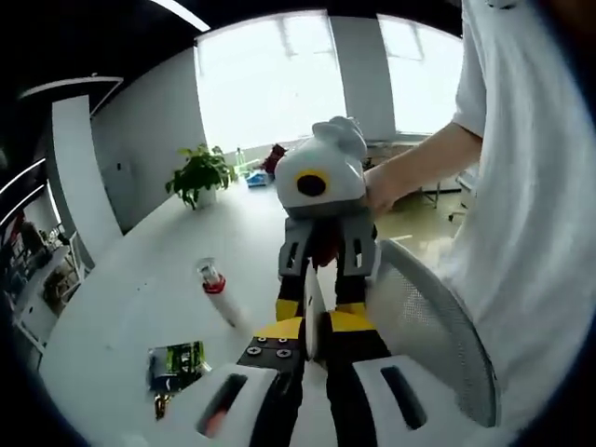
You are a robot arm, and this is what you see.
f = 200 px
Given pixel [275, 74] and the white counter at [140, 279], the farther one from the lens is pixel [275, 74].
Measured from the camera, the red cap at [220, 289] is 293 millimeters away.
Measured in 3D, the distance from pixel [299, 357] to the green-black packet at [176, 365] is 390 millimeters.
